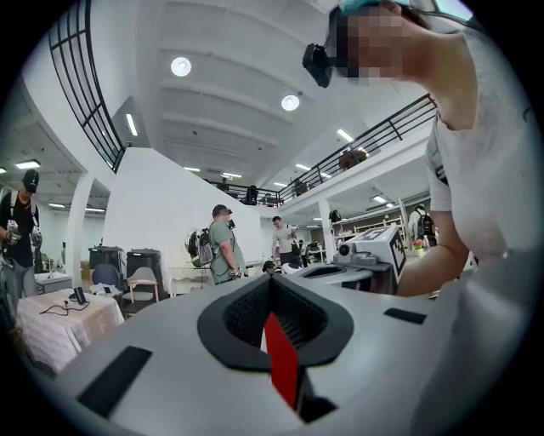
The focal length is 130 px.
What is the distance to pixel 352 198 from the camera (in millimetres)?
3702

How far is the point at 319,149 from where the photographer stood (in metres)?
4.535

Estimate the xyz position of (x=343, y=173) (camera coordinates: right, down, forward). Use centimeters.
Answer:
(188.6, -111.6, 297.6)

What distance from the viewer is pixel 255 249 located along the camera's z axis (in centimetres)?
307.9

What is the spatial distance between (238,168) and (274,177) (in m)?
1.774

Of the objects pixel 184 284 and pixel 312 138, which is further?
pixel 312 138

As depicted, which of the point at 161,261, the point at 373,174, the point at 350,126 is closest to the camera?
the point at 161,261

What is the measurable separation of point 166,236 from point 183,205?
694 millimetres

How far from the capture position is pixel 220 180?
591.8 centimetres

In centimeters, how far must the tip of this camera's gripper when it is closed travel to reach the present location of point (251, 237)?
307.9

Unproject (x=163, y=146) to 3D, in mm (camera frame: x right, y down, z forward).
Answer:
(-4050, -2655, 3640)

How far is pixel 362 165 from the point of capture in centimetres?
256.2

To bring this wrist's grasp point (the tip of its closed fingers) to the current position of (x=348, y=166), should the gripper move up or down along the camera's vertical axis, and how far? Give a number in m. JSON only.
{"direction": "up", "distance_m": 1.462}

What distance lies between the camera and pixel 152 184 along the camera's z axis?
79.02 inches

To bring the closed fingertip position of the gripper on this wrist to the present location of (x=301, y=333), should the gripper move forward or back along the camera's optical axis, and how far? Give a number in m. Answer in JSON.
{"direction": "back", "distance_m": 0.043}

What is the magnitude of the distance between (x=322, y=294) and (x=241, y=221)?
3.088m

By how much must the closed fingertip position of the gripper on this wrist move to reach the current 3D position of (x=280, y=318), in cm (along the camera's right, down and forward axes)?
(0.0, 3.4, -1.8)

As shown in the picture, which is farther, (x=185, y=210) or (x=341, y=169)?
(x=341, y=169)

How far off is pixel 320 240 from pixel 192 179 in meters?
5.777

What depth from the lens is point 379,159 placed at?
2.222 metres

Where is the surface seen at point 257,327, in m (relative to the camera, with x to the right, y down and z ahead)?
(-0.010, 0.088, 0.083)

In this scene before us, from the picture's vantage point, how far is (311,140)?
13.969 ft

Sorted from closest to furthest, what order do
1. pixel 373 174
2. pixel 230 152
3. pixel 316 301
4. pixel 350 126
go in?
1. pixel 316 301
2. pixel 373 174
3. pixel 350 126
4. pixel 230 152

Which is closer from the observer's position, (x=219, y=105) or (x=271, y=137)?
(x=219, y=105)

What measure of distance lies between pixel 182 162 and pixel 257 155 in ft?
10.829

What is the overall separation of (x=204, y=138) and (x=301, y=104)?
3.403 metres

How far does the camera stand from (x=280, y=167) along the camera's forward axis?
554.1 cm
